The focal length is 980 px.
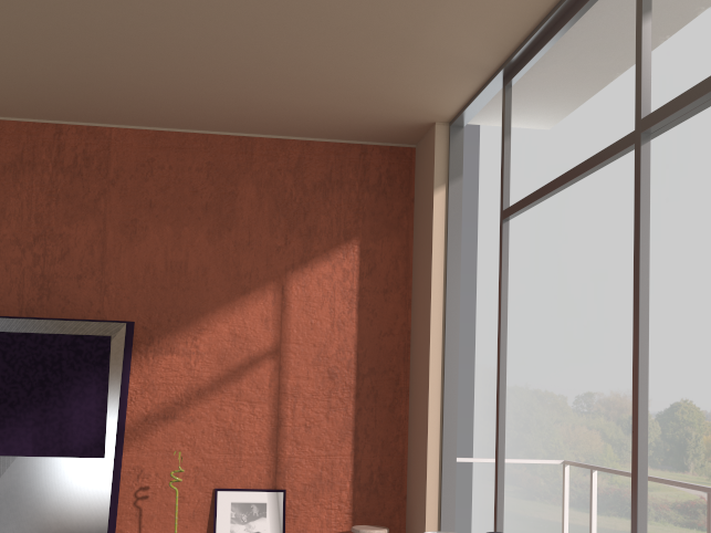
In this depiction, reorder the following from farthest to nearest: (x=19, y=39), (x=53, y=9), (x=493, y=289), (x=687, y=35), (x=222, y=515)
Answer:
(x=493, y=289), (x=687, y=35), (x=222, y=515), (x=19, y=39), (x=53, y=9)

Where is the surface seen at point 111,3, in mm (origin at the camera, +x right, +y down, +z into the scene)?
(-1095, -1173, 4462)

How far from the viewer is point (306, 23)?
463cm

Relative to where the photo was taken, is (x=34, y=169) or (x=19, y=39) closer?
(x=19, y=39)

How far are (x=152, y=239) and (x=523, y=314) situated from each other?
18133 millimetres

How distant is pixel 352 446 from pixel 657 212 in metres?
17.5

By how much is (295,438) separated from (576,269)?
1771 centimetres

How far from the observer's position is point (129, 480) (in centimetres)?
617

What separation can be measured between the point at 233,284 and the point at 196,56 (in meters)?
1.78

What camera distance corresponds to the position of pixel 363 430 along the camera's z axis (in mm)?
6440

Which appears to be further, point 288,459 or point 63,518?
point 288,459

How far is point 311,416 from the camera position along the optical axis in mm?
6402

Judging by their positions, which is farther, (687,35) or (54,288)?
(687,35)

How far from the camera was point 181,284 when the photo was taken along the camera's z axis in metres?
6.38

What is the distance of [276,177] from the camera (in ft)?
21.6

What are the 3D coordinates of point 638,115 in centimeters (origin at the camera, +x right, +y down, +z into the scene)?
(98, -52, 346)

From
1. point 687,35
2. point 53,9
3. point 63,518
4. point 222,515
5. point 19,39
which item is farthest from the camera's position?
point 687,35

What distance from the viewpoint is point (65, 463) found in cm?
571

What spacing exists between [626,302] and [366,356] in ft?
56.0

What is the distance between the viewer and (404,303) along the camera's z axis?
6.59 metres

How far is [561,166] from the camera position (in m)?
23.7

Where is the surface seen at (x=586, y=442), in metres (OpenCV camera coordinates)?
(5.33, 4.07, 22.46)

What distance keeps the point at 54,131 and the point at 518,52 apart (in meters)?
3.14
